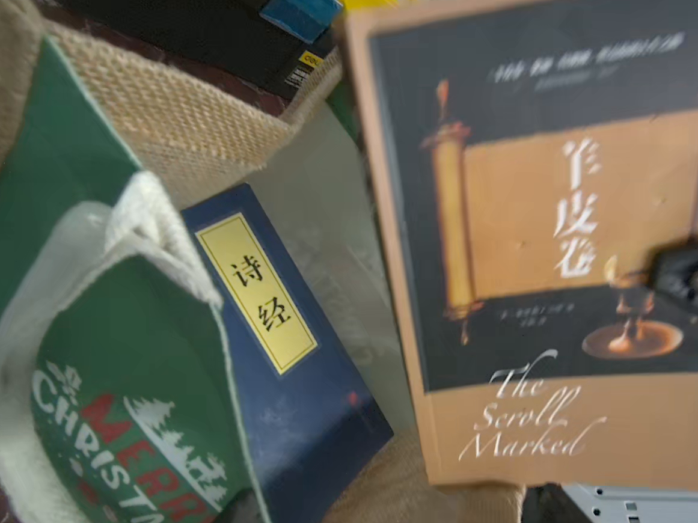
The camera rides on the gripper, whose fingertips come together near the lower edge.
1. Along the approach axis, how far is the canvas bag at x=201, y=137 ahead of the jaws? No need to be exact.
10 cm
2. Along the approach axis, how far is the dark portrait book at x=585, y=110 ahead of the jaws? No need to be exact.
8 cm
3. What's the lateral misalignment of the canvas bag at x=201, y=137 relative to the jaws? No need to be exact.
8 cm to the left
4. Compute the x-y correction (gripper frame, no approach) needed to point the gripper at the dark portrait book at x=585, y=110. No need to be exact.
6 cm to the right, then 7 cm up
